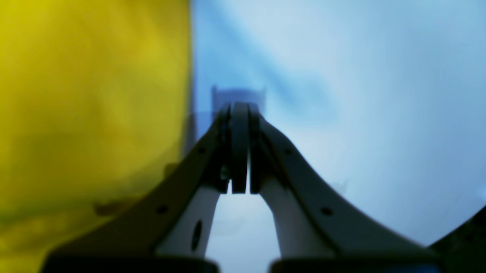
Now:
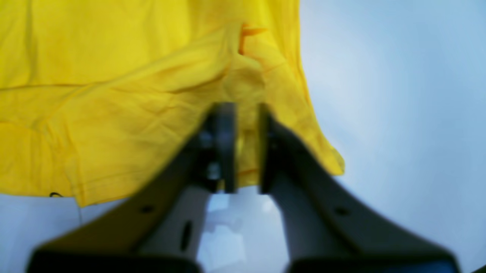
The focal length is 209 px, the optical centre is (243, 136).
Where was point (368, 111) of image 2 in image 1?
[308, 87]
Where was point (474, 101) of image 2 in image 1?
[431, 52]
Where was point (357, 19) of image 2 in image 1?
out of view
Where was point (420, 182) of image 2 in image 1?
[372, 161]
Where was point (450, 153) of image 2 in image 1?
[404, 121]
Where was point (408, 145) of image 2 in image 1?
[359, 121]
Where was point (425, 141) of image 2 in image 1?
[377, 113]
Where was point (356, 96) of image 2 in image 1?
[291, 68]
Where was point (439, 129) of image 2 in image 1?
[392, 95]
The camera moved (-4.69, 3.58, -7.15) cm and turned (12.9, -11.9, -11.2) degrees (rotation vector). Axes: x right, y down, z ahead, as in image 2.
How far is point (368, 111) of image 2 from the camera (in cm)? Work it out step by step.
Match in image 1: (308, 87)
Lens distortion: small
Without the rotation = (308, 87) rotated by (-12.9, 11.9, 11.2) degrees = (362, 151)
Disparity in y = 151 - 111 = 40 px
Pixels from centre = 151 - 136 = 15 px
Depth = (focal length * move down - pixels from centre * move ahead) / disparity = (209 * 3.58 - 15 * (-7.15)) / 40 = (748.22 - (-107.25)) / 40 = 855.47 / 40 = 21.4 cm
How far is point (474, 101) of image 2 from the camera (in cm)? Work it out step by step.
Match in image 1: (431, 52)
Lens distortion: too large to triangulate
Depth: about 20.5 cm
